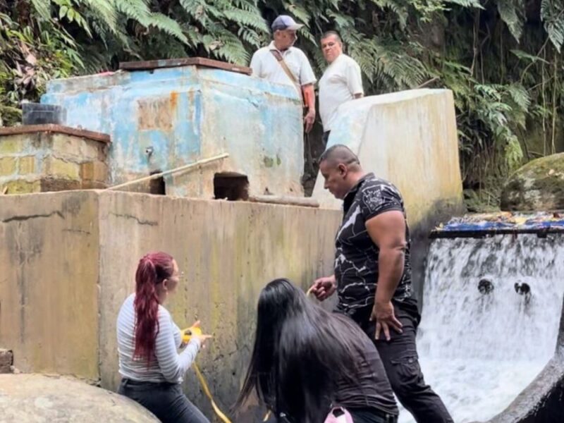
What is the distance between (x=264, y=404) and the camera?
314cm

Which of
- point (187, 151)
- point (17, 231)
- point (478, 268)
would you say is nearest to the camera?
point (17, 231)

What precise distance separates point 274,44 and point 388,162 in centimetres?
162

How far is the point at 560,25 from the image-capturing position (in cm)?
1408

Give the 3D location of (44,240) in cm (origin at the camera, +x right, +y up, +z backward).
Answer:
(-141, -17, -491)

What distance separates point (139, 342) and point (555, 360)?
412 cm

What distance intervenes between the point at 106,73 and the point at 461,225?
410 cm

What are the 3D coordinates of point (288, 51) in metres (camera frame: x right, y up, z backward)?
(0.07, 1.59, -8.23)

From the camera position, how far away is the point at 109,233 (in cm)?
474

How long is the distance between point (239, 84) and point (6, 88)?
11.0 ft

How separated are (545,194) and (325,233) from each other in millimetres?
3417

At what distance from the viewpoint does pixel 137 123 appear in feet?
20.0

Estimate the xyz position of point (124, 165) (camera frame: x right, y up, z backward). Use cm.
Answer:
(-116, 34, -609)

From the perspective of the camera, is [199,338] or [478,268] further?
[478,268]

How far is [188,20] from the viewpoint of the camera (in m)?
11.0

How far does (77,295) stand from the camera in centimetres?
473

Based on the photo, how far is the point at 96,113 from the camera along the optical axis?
20.8ft

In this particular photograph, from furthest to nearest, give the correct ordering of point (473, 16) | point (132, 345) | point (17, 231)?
point (473, 16), point (17, 231), point (132, 345)

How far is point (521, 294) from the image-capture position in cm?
767

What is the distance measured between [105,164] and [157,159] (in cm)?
41

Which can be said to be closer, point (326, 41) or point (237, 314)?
point (237, 314)

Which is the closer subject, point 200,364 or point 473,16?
point 200,364

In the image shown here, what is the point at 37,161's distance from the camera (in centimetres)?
557
